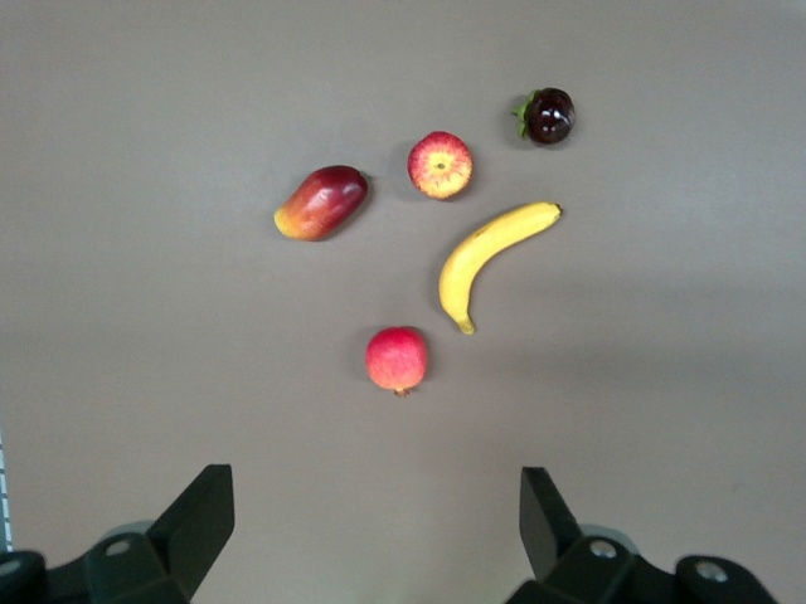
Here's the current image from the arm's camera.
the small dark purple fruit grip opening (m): 0.060
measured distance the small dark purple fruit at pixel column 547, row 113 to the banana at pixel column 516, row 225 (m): 0.127
